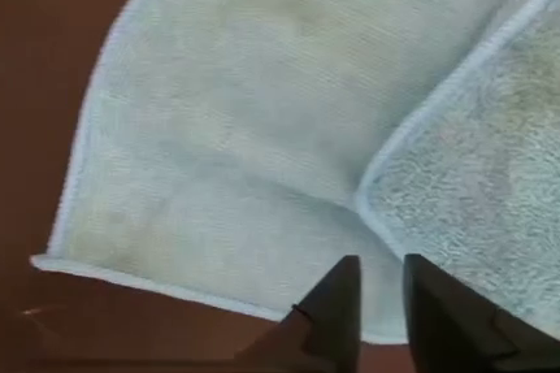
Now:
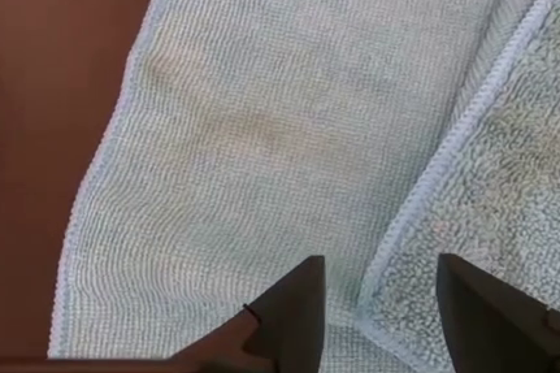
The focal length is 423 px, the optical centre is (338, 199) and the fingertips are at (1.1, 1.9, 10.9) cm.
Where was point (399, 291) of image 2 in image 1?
[397, 183]
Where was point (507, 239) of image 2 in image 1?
[501, 160]
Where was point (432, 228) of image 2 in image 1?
[439, 133]
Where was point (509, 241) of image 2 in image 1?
[503, 161]
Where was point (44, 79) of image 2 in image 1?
out of view
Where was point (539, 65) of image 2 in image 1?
out of view
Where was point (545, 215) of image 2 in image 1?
[540, 146]
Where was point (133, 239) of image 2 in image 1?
[159, 88]
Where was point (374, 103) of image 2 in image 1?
[412, 7]
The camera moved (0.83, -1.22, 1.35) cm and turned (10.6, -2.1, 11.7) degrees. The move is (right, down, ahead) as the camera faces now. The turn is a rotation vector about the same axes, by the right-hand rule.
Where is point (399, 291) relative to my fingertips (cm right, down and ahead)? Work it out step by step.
In image 1: (397, 183)
Lens distortion: small
Without the rotation = (397, 183) rotated by (-10.6, 2.1, -11.7) degrees = (417, 248)
Shift in y = 248 - 291 = -43 px
Pixels from centre = 248 - 199 = 49 px
Depth = (focal length * move down - pixels from centre * move ahead) / shift = (423 * (-1.22) - 49 * 1.35) / (-43) = (-516.06 - 66.15) / (-43) = -582.21 / (-43) = 13.5 cm
Right of the camera = (x - centre x) * depth / focal length = (399 - 338) * 13.5 / 423 = 1.9 cm
Down from the camera = (y - centre y) * depth / focal length = (291 - 199) * 13.5 / 423 = 2.9 cm
Offset = (right, down, depth) - fingertips = (1.9, 2.9, 13.5) - (1.1, 1.9, 10.9) = (0.8, 1.0, 2.6) cm
Between the fingers? no
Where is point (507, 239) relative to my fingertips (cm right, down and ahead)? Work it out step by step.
In image 1: (501, 160)
Lens distortion: small
Without the rotation = (501, 160) rotated by (-10.6, 2.1, -11.7) degrees = (514, 204)
Shift in y = 204 - 239 = -35 px
Pixels from centre = 204 - 199 = 5 px
Depth = (focal length * move down - pixels from centre * move ahead) / shift = (423 * (-1.22) - 5 * 1.35) / (-35) = (-516.06 - 6.75) / (-35) = -522.81 / (-35) = 14.9 cm
Right of the camera = (x - centre x) * depth / focal length = (507 - 338) * 14.9 / 423 = 6.0 cm
Down from the camera = (y - centre y) * depth / focal length = (239 - 199) * 14.9 / 423 = 1.4 cm
Offset = (right, down, depth) - fingertips = (6.0, 1.4, 14.9) - (1.1, 1.9, 10.9) = (4.9, -0.5, 4.0) cm
Between the fingers? no
